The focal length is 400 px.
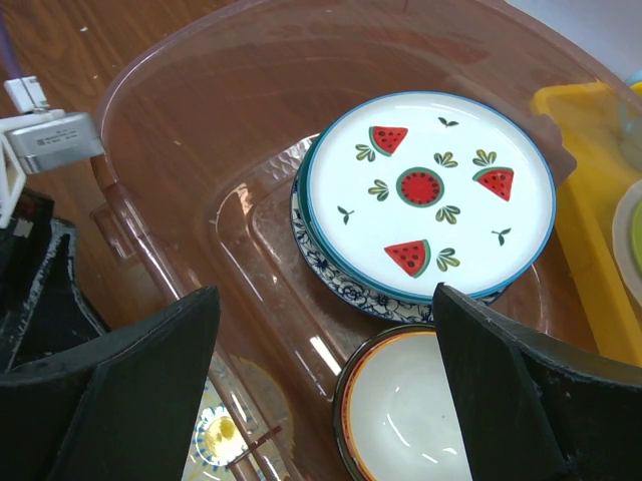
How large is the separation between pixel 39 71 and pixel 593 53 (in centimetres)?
70.4

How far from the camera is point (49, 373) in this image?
0.068 meters

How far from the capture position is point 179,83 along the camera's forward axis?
0.308 metres

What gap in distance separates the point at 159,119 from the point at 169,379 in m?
0.425

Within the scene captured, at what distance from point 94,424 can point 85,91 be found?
0.523 m

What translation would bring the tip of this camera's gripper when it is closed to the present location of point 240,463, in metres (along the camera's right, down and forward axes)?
(-0.043, 0.091, 0.048)

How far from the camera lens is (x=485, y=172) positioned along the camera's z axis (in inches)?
13.58

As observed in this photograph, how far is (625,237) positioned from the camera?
1.168 ft

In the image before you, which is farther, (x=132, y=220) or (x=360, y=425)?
(x=360, y=425)

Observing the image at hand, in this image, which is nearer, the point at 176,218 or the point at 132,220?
the point at 132,220

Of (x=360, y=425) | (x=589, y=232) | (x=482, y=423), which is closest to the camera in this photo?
(x=482, y=423)

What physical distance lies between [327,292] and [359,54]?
0.800 feet

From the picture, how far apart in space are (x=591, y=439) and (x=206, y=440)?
320 mm

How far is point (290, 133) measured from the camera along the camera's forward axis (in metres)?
0.448

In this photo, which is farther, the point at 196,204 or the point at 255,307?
the point at 196,204

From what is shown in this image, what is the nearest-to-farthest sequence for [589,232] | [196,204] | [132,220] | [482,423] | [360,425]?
[482,423], [132,220], [360,425], [589,232], [196,204]

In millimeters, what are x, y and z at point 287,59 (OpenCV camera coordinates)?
(-40, -181, 379)

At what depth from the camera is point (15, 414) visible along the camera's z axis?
0.175 ft

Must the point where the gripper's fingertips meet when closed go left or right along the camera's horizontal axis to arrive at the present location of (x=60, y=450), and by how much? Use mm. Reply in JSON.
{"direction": "left", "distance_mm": 43}

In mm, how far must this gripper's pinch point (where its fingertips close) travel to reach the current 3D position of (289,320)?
230

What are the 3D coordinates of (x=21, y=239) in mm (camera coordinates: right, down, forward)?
(-167, -4, 212)

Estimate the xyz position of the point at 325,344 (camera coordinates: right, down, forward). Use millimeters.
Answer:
(-3, 89, 363)

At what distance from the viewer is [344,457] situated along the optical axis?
0.269 meters

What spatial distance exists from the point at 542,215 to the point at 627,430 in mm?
300

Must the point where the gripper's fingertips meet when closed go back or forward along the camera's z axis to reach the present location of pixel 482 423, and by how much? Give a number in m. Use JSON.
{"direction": "back", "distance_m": 0.046}

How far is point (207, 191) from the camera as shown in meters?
0.421

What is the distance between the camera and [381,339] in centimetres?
29.5
